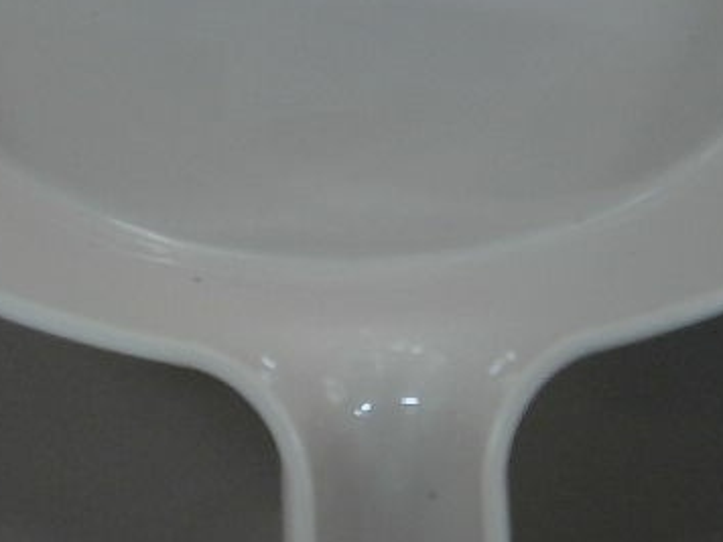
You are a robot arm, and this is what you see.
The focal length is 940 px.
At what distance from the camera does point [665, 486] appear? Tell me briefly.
From the lens, point [665, 486] is about 21.5 cm away.
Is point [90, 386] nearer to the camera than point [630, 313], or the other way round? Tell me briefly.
Depth-wise, of point [630, 313] and point [90, 386], the nearer is point [630, 313].
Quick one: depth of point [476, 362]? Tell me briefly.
The camera sees point [476, 362] at a depth of 14.9 cm.
